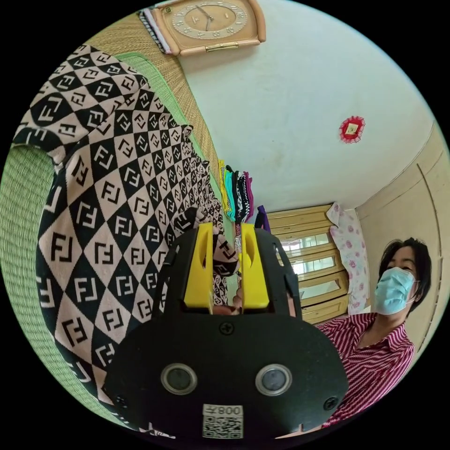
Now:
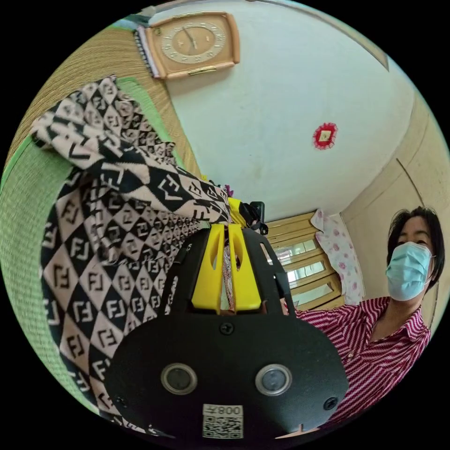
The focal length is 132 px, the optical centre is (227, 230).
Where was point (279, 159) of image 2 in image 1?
[302, 148]
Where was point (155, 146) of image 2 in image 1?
[170, 130]
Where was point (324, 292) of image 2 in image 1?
[330, 288]
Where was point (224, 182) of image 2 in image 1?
[243, 168]
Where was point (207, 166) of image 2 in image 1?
[225, 150]
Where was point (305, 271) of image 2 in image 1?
[314, 265]
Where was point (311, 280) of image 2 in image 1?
[320, 275]
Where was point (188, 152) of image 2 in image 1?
[205, 135]
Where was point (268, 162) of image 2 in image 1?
[291, 150]
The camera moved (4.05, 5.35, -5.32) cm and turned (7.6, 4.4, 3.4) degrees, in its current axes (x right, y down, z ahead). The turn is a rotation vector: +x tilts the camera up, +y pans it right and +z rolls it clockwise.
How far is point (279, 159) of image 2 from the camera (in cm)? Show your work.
Match in image 1: (302, 148)
Lens distortion: too large to triangulate
Depth by eye ~ 96.8 cm
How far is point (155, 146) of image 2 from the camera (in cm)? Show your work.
Match in image 1: (170, 130)
Lens distortion: too large to triangulate
Depth by eye ~ 29.2 cm
